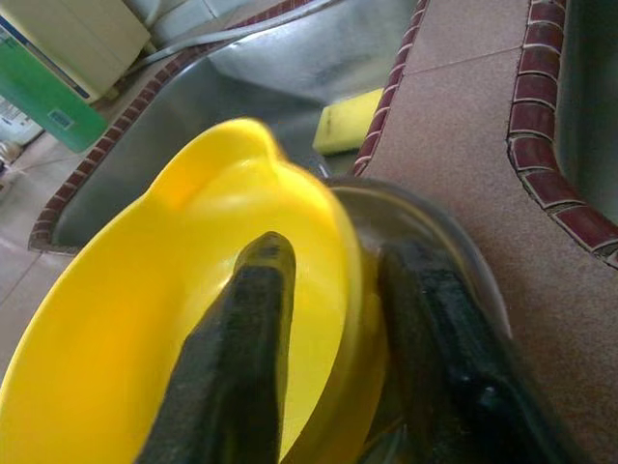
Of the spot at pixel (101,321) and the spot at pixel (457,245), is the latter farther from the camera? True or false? False.
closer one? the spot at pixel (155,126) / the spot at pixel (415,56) The spot at pixel (415,56).
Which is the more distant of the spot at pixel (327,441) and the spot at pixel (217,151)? The spot at pixel (217,151).
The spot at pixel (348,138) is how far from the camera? 18.0 inches.
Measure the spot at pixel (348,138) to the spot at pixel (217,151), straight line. 12.7 inches.
